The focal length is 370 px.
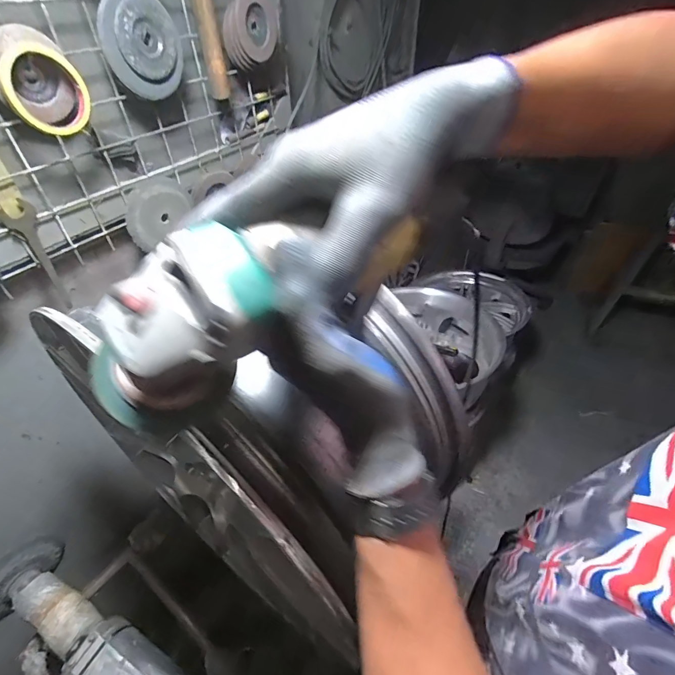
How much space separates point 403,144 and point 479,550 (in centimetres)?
125.7

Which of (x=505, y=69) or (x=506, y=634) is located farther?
(x=506, y=634)

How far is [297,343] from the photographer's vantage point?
19.4 centimetres

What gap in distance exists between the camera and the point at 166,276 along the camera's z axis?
194 millimetres

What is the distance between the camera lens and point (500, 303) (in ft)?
4.794

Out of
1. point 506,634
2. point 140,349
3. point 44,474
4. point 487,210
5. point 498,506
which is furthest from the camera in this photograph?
point 487,210

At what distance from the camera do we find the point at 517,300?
1.479 meters

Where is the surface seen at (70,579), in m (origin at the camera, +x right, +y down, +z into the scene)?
(-0.598, 0.542, 0.764)

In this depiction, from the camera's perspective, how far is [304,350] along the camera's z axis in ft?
0.635

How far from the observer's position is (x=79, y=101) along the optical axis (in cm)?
45.9

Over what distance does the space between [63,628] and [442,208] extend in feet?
2.253

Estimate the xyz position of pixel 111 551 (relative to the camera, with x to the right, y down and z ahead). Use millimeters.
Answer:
(-520, 493, 794)

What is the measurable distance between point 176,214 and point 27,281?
0.809 feet

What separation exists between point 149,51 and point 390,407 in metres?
0.594

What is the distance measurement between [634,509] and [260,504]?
24.3cm

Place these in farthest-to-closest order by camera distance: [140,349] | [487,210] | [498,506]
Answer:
1. [487,210]
2. [498,506]
3. [140,349]

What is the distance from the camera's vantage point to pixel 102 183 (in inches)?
21.56

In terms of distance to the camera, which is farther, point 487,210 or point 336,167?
point 487,210

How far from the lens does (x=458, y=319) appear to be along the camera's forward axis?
1.198 meters

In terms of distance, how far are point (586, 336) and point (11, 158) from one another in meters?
2.210

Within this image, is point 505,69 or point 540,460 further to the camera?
point 540,460

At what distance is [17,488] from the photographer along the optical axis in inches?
23.12

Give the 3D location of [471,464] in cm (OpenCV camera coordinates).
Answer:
(48.1, 46.2, 136.3)
